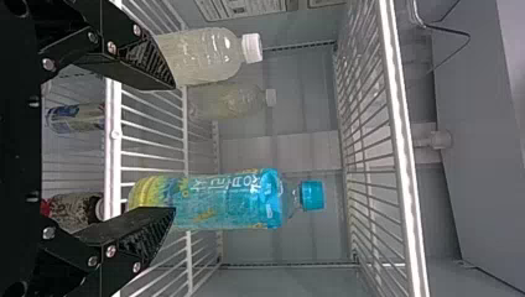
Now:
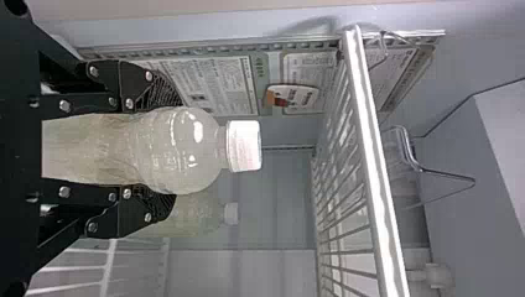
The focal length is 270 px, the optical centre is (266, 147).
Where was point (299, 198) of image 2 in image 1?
[323, 90]
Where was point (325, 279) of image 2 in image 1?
[347, 149]
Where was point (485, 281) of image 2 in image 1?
[476, 134]
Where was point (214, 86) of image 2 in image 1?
out of view
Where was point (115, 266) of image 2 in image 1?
[188, 142]
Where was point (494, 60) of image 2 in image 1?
out of view
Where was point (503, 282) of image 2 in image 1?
[488, 130]
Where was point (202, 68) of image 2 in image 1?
out of view
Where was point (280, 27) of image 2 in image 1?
out of view
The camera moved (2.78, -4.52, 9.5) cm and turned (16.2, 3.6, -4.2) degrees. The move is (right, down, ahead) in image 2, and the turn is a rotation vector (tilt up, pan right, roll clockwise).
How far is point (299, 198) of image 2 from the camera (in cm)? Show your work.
In image 1: (323, 90)
Lens distortion: small
Without the rotation = (323, 90) rotated by (-16.2, -3.6, 4.2) degrees = (306, 171)
Disparity in y = 171 - 198 = -27 px
Pixels from centre = 171 - 147 = 24 px
Depth = (focal length * move down - pixels from centre * move ahead) / disparity = (270 * (-4.52) - 24 * 9.5) / (-27) = (-1220.4 - 228) / (-27) = -1448.4 / (-27) = 53.6 cm
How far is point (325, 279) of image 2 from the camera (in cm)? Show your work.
In image 1: (347, 149)
Lens distortion: small
Without the rotation = (347, 149) rotated by (-16.2, -3.6, 4.2) degrees = (329, 232)
Disparity in y = 232 - 279 = -47 px
Pixels from centre = 232 - 147 = 85 px
Depth = (focal length * move down - pixels from centre * move ahead) / disparity = (270 * (-4.52) - 85 * 9.5) / (-47) = (-1220.4 - 807.5) / (-47) = -2027.9 / (-47) = 43.1 cm
